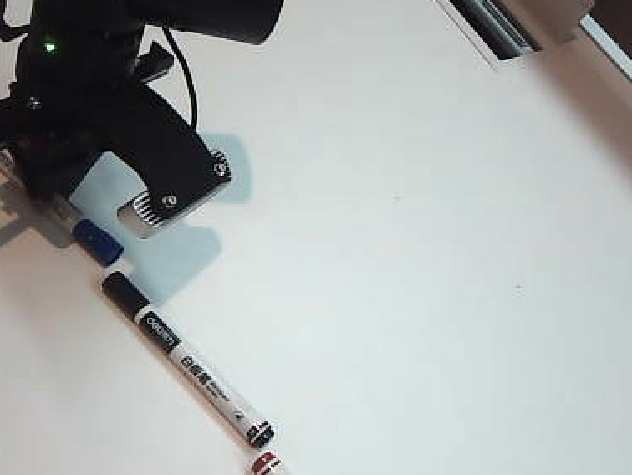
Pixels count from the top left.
between pixel (507, 163) and pixel (614, 393) which is further from camera
a) pixel (507, 163)
b) pixel (614, 393)
a) pixel (507, 163)

Need to know if pixel (537, 234) is further from the camera than pixel (286, 253).
a) No
b) Yes
b) Yes

Please compare pixel (413, 143) and pixel (587, 402) and say which is nearer to the camera.
a) pixel (413, 143)
b) pixel (587, 402)
b) pixel (587, 402)

depth of pixel (442, 61)
a) 2.581 meters
b) 0.735 meters
c) 1.378 meters
d) 0.393 meters
b) 0.735 meters

How far from pixel (614, 393) is pixel (507, 163)?
a) 0.316 meters
b) 0.221 meters
b) 0.221 meters

Straight-line distance, pixel (413, 143) to pixel (587, 402)?
a) 0.168 meters
b) 0.254 meters
c) 0.112 meters
b) 0.254 meters

